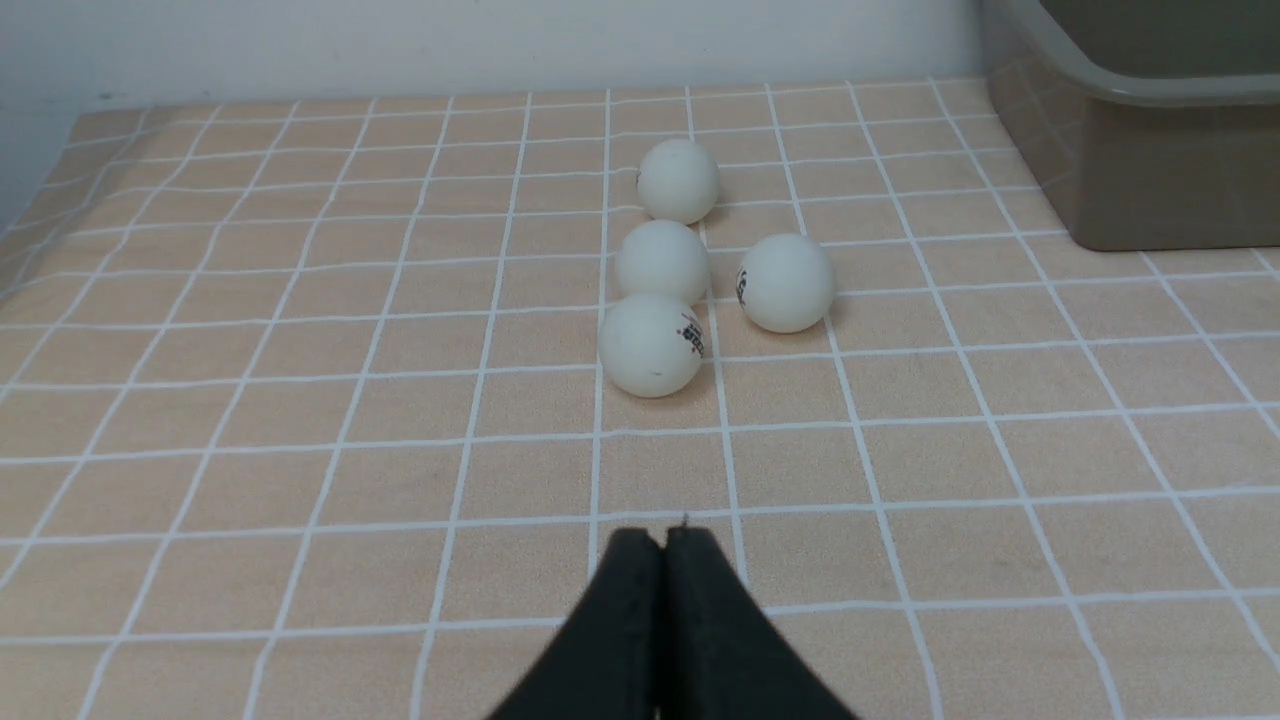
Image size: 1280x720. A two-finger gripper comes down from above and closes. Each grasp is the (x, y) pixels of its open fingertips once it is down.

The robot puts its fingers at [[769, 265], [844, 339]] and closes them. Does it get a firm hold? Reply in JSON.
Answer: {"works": true}

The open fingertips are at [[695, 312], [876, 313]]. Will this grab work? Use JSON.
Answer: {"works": true}

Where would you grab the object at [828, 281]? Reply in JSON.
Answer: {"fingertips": [[723, 264], [842, 360]]}

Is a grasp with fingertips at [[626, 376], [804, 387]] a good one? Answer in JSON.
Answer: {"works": false, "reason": "finger_hits_object"}

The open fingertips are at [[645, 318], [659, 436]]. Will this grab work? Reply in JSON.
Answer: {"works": true}

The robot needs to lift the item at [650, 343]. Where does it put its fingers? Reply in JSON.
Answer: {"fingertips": [[573, 377], [728, 369]]}

